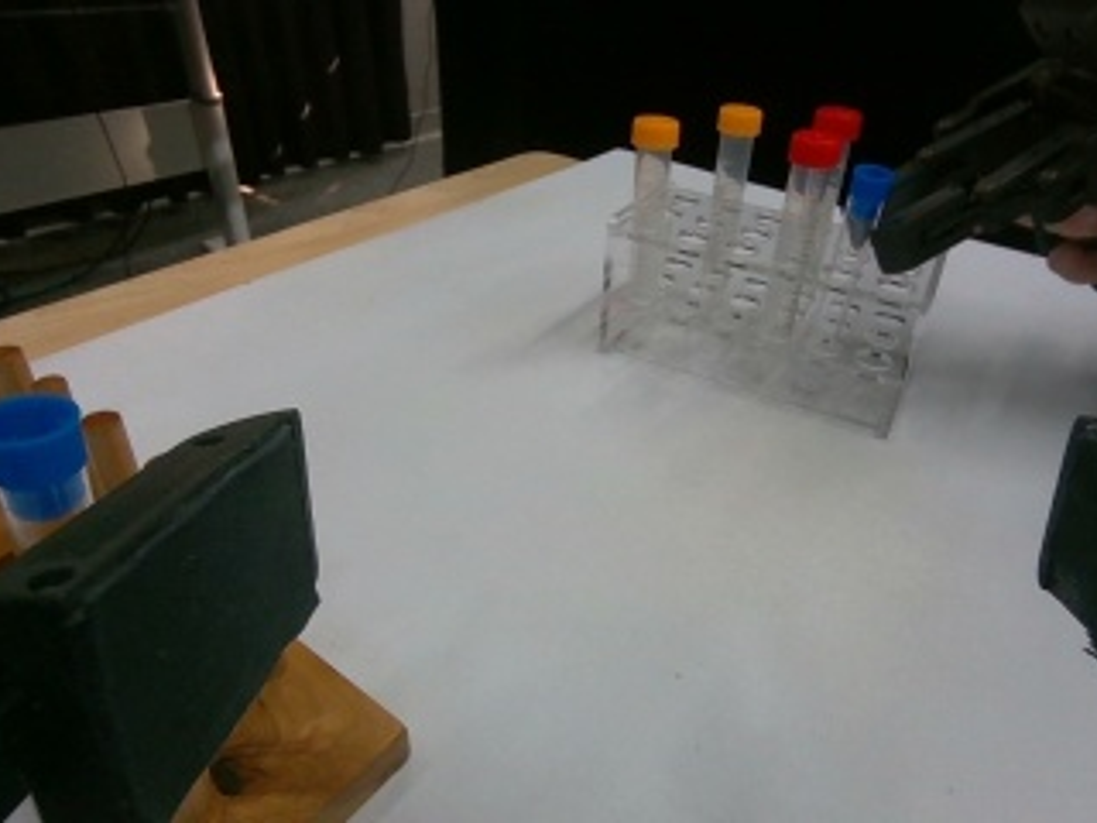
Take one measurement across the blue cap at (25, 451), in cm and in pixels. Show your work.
Actual size ≈ 2.2 cm
Edge pixels: (25, 396), (25, 516)
Size in pixels = 516 - 396 = 120 px
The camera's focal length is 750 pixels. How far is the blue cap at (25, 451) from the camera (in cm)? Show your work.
Depth = focal length * actual size / size in pixels = 750 * 2.2 / 120 = 13.8 cm
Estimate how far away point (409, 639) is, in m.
0.244
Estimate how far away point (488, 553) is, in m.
0.278
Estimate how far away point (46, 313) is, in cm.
43.7
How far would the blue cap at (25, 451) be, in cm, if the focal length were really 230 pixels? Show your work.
Depth = focal length * actual size / size in pixels = 230 * 2.2 / 120 = 4.2 cm
